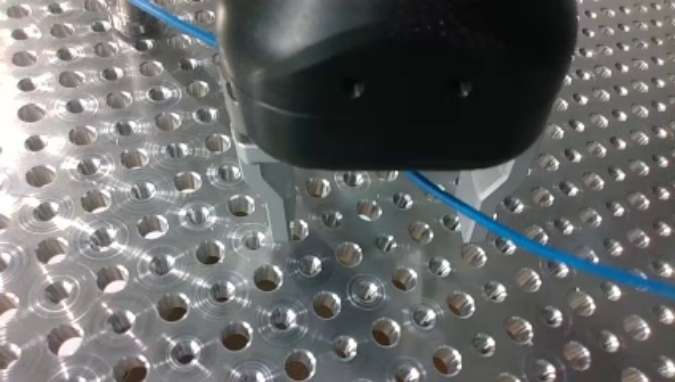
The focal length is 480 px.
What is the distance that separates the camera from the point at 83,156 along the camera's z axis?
0.164m

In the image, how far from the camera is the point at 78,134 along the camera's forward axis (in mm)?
170

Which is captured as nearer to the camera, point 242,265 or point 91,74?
point 242,265

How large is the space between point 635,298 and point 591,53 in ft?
0.474

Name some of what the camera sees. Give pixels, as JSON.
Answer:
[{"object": "black housing", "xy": [398, 72]}]

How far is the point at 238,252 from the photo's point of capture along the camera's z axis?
156mm

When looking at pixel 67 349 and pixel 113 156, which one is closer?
pixel 67 349

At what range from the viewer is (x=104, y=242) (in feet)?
0.491

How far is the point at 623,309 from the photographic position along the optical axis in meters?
0.171

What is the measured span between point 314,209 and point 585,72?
16.9 cm

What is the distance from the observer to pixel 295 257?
159mm

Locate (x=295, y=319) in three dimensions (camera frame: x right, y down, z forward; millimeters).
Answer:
(-15, 34, 147)

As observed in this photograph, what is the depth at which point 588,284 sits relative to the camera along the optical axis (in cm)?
17.4

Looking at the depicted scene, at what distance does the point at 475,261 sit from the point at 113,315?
11.8 cm

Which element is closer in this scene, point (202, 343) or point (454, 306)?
point (202, 343)

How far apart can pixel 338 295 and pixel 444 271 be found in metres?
0.040

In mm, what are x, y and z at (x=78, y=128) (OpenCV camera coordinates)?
(-93, -27, 170)

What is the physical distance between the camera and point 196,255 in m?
0.153
